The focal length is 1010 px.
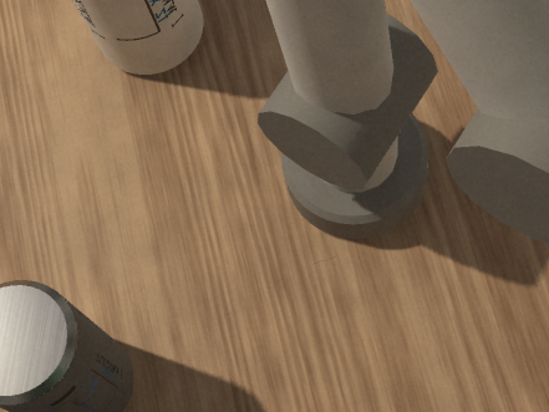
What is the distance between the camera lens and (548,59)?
0.351 metres

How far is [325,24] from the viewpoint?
445 millimetres

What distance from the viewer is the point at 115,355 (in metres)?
0.592

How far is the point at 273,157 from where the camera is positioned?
673 millimetres

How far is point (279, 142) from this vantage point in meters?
0.568

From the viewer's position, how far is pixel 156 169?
0.681 meters

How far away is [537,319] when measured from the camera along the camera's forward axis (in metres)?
0.613

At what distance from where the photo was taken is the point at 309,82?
499 mm

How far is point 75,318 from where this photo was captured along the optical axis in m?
0.526
